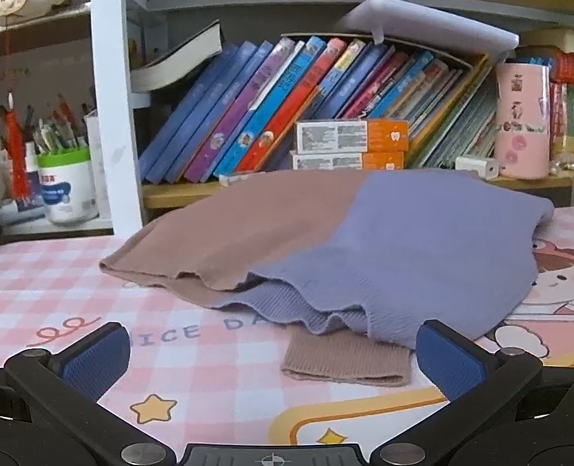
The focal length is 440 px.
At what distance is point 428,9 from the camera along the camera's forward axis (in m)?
0.453

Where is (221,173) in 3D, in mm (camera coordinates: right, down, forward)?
(-89, -80, 594)

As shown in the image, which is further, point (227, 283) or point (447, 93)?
point (447, 93)

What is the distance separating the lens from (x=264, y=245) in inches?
16.66

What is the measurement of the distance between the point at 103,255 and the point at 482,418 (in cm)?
45.3

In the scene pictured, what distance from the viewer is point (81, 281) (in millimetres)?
391

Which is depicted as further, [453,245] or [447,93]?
[447,93]

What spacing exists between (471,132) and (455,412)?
0.618 m

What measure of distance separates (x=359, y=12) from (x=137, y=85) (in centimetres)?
29.2

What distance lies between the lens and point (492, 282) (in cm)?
33.1

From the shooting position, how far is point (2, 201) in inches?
23.96

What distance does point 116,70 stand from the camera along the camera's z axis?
1.521 ft

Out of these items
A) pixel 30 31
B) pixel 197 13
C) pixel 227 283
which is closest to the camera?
pixel 227 283

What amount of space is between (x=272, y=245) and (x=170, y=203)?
0.599 ft

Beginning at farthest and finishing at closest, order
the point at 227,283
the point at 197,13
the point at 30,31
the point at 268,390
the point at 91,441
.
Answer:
the point at 197,13, the point at 30,31, the point at 227,283, the point at 268,390, the point at 91,441

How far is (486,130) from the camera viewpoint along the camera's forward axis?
23.94 inches

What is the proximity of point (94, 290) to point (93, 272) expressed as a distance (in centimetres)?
4.5

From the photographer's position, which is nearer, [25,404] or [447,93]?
[25,404]

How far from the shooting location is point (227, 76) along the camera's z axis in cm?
56.8

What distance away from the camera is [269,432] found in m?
0.206

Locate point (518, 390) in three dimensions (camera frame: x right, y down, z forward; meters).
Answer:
(0.046, 0.032, 0.076)

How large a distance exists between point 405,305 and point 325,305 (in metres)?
0.054

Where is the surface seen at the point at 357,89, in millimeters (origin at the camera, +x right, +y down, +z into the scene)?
(98, -197, 583)
